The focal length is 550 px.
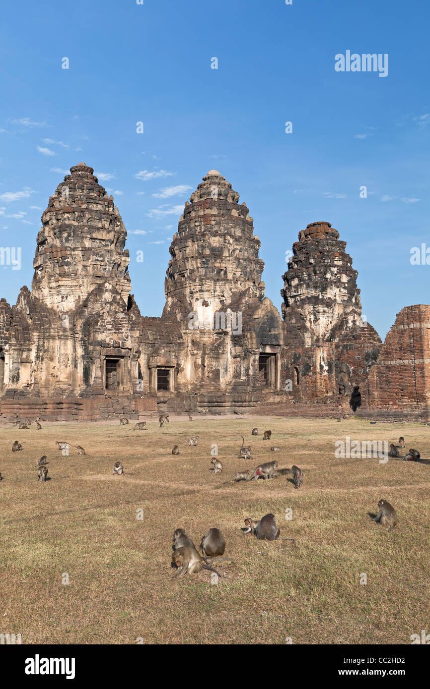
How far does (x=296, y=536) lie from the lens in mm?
7219

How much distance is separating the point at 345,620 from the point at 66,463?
9.94 meters

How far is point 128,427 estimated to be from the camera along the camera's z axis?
25.5 m

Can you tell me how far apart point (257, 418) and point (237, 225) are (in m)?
14.7

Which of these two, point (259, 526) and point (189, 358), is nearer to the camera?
point (259, 526)

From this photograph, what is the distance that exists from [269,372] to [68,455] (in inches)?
918

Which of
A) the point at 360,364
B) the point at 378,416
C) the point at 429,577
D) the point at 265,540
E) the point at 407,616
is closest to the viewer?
the point at 407,616

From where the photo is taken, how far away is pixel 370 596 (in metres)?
5.31

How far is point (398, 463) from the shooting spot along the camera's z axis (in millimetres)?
13039

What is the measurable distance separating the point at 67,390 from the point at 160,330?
281 inches

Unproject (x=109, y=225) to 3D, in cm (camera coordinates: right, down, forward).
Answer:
(-682, -772, 3538)

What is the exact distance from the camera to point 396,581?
5.65 m

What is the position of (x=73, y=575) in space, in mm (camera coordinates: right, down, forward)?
(-1522, 2481, 5875)

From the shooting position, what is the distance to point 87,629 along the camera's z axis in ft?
15.2

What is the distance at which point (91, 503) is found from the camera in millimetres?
9180

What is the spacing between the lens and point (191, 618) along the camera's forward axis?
15.8ft

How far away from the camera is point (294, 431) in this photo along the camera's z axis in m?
21.6

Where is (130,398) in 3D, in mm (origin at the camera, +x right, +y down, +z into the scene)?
(-4868, 3116, 31656)

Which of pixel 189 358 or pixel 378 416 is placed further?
pixel 189 358

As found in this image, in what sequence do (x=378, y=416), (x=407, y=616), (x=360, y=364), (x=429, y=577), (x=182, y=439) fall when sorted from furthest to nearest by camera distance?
(x=360, y=364)
(x=378, y=416)
(x=182, y=439)
(x=429, y=577)
(x=407, y=616)

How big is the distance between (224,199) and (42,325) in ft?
53.1

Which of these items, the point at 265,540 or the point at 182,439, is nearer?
the point at 265,540

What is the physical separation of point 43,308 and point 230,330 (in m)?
11.9
